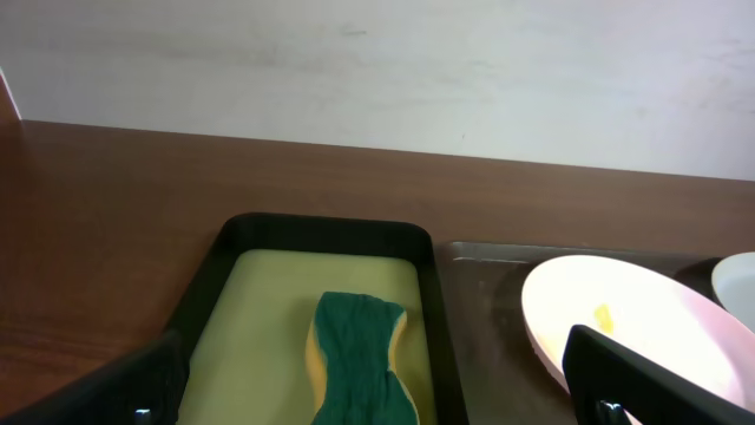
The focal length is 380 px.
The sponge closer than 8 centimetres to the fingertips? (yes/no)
no
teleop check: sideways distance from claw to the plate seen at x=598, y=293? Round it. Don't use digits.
right twenty-one centimetres
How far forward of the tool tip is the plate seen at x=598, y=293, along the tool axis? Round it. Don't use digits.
twenty-two centimetres
